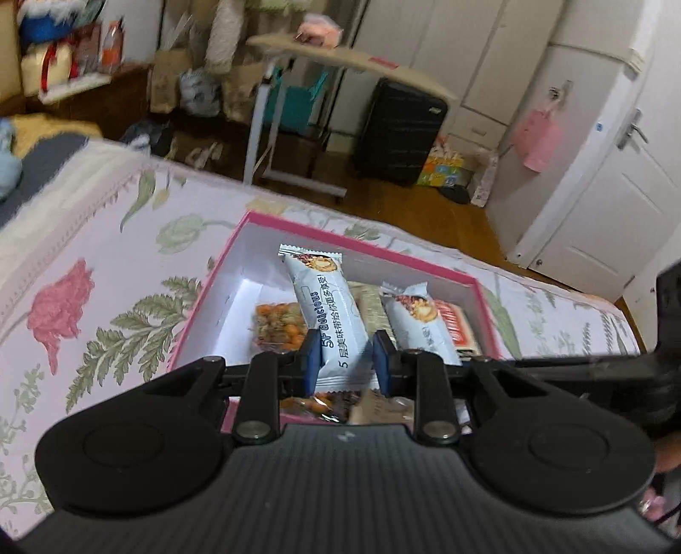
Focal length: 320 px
Operator: If I'm looking through this camera, how far away is pixel 423,425, in mm?
Robot: 62 mm
Operator: Which is nearer to us in this shot, the black suitcase located at 400,128 or pixel 574,348?
Robot: Pixel 574,348
Operator: I need to know which of the floral bedspread located at 85,273 and the folding table located at 349,58 is farther from the camera.
Robot: The folding table
Operator: In this picture, how far from the camera is the open pink box located at 341,239, in mm?
Robot: 347 mm
Operator: Along the viewing direction, how far away is the orange nut snack located at 279,326, in mm?
Robot: 321 mm
Operator: How far is it from the open pink box located at 341,239 over to the folding table located at 349,58, in mm?
Robot: 690 mm
Operator: Is distance camera to the pale blue snack bar located at 328,311 smaller than 330 mm? Answer yes or no.
Robot: Yes
